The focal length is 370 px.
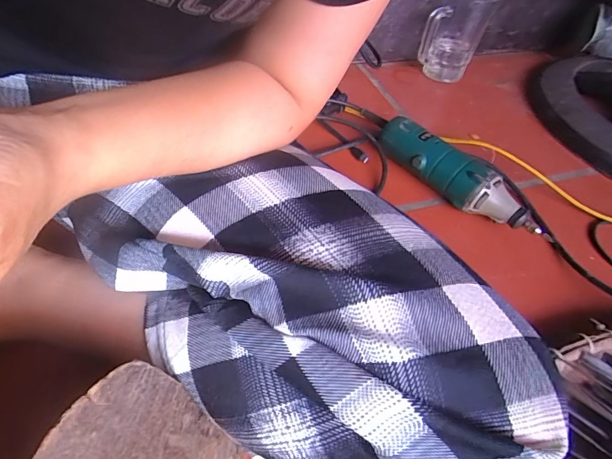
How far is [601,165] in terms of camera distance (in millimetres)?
515

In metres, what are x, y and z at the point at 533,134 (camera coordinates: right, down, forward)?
(0.324, -0.136, 0.558)

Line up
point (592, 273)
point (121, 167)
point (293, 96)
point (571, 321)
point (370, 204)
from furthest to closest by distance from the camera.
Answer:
1. point (592, 273)
2. point (571, 321)
3. point (293, 96)
4. point (370, 204)
5. point (121, 167)

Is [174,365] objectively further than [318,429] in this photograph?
Yes

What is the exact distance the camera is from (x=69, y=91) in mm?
270

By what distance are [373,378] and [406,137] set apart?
0.353m

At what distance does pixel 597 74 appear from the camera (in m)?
0.633

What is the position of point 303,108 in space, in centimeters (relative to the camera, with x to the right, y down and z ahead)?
(-0.3, -9.3, 28.7)

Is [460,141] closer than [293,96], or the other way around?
[293,96]

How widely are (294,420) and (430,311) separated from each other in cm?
8.7

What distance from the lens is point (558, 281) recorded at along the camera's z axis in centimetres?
39.3

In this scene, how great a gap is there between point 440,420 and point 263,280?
0.345ft

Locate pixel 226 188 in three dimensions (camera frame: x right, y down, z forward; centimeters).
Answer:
(-5.2, -2.7, 24.0)

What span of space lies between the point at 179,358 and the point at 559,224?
19.09 inches

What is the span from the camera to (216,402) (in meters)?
0.200

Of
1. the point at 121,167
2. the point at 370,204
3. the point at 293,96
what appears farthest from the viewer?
the point at 293,96

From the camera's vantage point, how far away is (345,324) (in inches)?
7.24

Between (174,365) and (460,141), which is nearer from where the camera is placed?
(174,365)

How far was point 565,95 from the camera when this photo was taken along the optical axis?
0.569 meters

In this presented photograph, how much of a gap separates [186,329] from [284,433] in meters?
0.079

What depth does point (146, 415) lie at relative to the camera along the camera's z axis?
18.3cm

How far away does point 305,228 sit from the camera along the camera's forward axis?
0.717 ft
